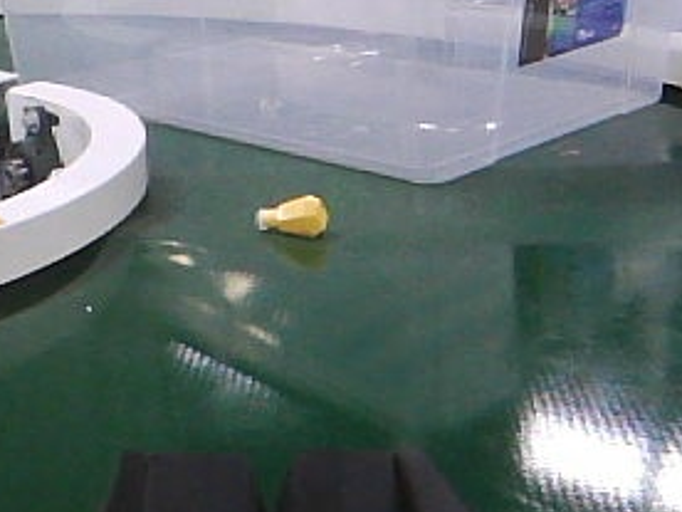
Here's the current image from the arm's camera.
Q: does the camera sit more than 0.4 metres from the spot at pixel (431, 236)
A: yes
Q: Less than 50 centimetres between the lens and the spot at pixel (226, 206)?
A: no
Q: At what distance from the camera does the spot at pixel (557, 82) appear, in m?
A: The camera is 0.952 metres from the spot at pixel (557, 82).
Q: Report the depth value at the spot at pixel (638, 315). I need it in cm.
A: Maybe 65.7 centimetres.
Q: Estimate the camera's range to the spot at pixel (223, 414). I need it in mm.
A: I'd say 560 millimetres.
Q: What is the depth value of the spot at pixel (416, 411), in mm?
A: It's 560 millimetres away.
